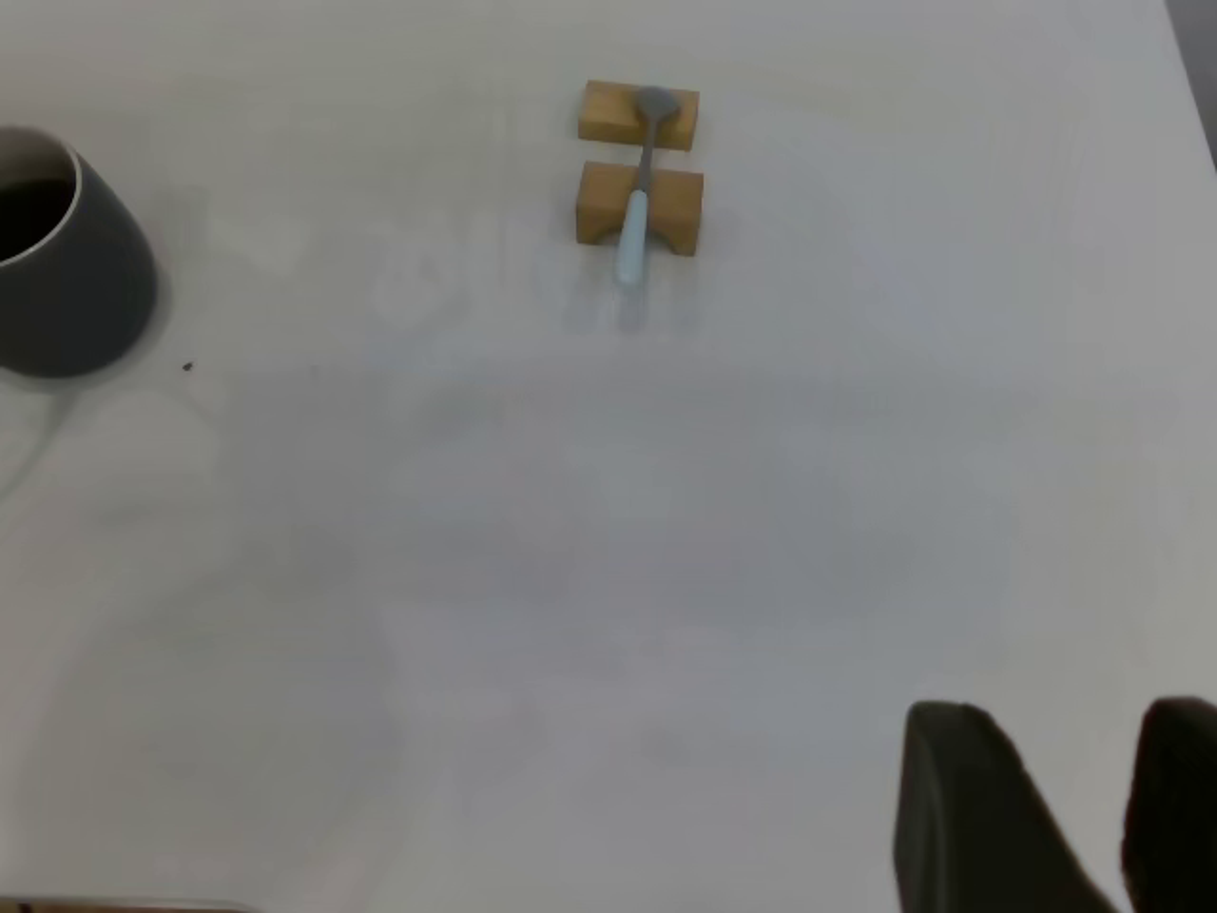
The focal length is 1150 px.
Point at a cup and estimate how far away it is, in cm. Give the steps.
Pixel: (67, 276)
Edge pixels: (79, 156), (79, 375)
Size in the image = 375 - 156 = 219 px
True size: about 10.4 cm
Distance from the camera = focal length * true size / size in the image = 1150 * 10.4 / 219 = 54.6 cm
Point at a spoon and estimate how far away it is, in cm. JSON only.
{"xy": [637, 200], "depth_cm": 57.0}
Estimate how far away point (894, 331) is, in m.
0.567
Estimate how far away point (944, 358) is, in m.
0.559
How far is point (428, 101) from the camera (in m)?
0.638
